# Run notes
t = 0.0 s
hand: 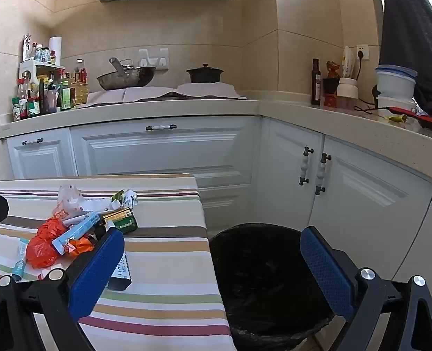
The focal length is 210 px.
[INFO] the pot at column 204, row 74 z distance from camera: 100.6 cm
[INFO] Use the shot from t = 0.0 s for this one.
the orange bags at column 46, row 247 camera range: 20.8 cm
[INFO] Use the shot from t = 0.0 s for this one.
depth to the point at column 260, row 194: 96.8 cm
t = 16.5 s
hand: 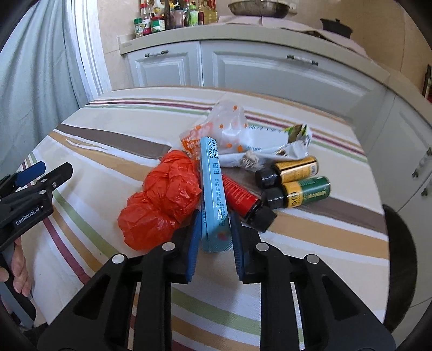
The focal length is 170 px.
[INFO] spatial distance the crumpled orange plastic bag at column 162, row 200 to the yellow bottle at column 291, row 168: 12.2 cm
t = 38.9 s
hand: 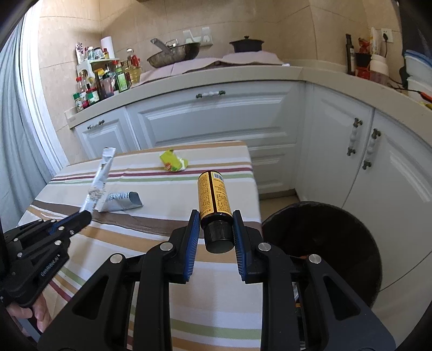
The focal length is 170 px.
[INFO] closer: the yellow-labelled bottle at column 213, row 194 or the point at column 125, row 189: The yellow-labelled bottle at column 213, row 194
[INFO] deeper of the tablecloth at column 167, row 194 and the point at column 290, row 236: The point at column 290, row 236
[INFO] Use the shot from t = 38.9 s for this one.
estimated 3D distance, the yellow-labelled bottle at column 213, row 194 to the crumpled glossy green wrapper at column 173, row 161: 23.0 cm
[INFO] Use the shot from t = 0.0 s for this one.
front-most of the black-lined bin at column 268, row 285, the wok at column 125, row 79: The black-lined bin
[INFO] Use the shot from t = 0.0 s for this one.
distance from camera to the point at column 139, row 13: 102.3 cm
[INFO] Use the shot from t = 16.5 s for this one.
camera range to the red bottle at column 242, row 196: 13.3 cm
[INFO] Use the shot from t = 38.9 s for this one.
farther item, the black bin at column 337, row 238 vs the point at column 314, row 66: The point at column 314, row 66
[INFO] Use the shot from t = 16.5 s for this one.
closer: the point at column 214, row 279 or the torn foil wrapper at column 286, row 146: The point at column 214, row 279
